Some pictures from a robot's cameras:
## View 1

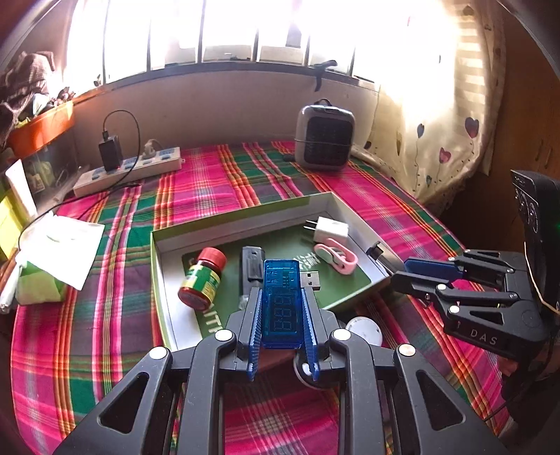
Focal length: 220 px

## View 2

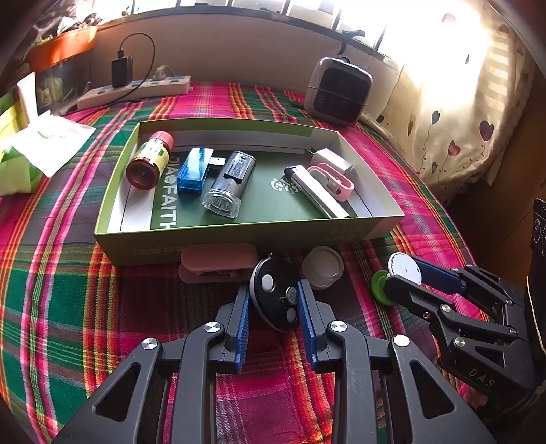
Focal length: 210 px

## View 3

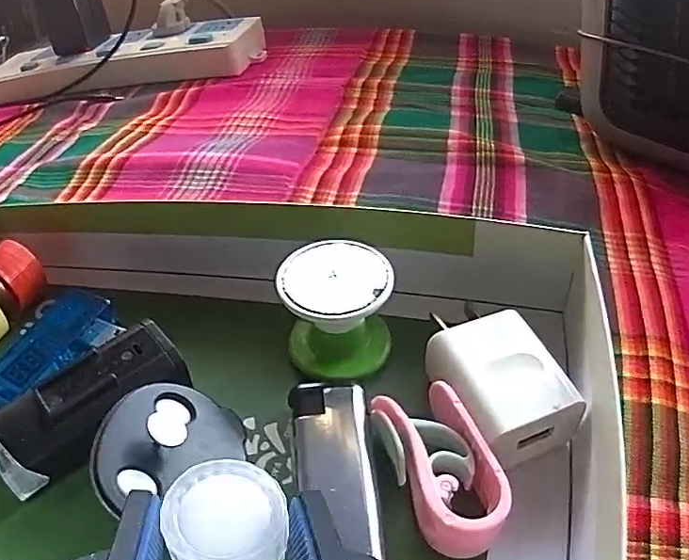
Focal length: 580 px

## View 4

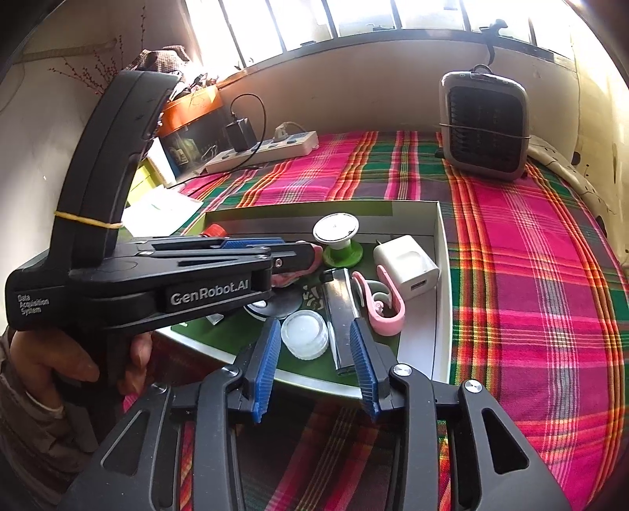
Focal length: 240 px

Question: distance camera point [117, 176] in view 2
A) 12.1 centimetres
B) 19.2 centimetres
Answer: A

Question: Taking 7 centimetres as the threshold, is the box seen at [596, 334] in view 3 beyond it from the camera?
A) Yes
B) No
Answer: A

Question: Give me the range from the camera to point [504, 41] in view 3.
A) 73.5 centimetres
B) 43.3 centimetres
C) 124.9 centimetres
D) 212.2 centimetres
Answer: B

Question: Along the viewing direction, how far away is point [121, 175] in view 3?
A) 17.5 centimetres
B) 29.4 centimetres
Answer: B

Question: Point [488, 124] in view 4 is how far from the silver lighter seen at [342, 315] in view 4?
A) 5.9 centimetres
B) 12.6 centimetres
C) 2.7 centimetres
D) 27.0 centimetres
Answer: D

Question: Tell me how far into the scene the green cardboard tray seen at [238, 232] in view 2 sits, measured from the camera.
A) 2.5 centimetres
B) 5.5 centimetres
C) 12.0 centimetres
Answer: C

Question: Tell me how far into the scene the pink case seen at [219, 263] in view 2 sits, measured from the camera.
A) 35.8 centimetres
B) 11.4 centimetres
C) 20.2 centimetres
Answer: B

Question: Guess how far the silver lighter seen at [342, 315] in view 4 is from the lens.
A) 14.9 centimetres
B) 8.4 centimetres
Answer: A

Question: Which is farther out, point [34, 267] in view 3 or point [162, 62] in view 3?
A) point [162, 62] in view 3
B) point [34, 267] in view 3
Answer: A

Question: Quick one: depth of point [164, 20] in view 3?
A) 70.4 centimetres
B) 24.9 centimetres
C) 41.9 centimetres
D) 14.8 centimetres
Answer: C

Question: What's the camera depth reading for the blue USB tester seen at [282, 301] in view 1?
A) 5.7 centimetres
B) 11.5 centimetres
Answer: B

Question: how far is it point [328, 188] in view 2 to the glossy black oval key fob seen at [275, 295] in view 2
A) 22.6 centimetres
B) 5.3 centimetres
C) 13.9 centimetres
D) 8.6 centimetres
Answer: C

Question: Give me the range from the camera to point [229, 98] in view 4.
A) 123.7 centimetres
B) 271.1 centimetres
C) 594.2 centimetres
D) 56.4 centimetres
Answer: D

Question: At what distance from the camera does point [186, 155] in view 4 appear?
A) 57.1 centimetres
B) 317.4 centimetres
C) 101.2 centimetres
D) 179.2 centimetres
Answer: A

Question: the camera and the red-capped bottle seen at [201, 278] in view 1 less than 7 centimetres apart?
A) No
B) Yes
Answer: A

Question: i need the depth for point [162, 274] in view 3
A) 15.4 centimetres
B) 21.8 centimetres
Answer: B

